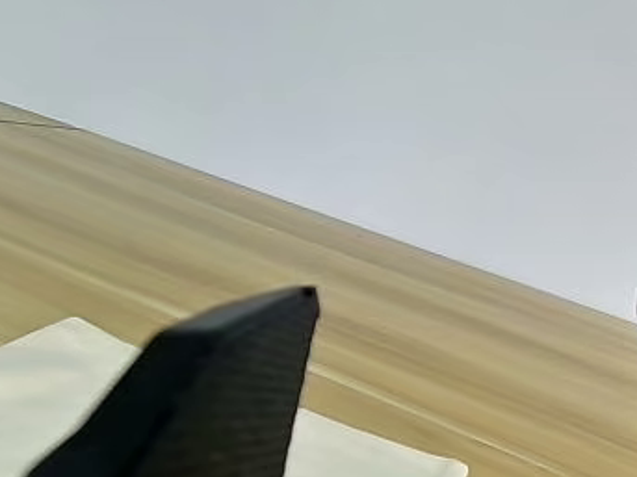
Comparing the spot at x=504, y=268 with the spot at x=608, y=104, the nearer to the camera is the spot at x=608, y=104.
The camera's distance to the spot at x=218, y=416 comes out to 7.1 centimeters.
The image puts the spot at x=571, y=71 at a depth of 53.4 centimeters.
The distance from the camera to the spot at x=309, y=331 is 9.8 centimeters.
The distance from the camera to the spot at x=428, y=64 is 59.3 centimeters.
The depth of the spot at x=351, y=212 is 66.6 centimeters.
